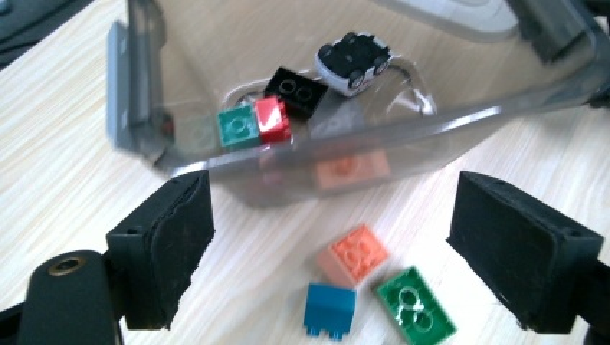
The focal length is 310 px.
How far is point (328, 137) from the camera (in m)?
0.137
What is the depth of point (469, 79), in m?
0.303
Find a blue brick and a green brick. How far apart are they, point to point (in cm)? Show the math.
Blue brick: pixel (331, 301), depth ≈ 20.4 cm
Green brick: pixel (426, 327), depth ≈ 20.6 cm
Offset in the image plane ≈ 6.6 cm
Depth offset = 20.6 − 20.4 = 0.2 cm
Total distance = √(offset in the image plane² + depth offset²) = √(6.6² + 0.2²) = 6.6 cm
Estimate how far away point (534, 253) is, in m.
0.067
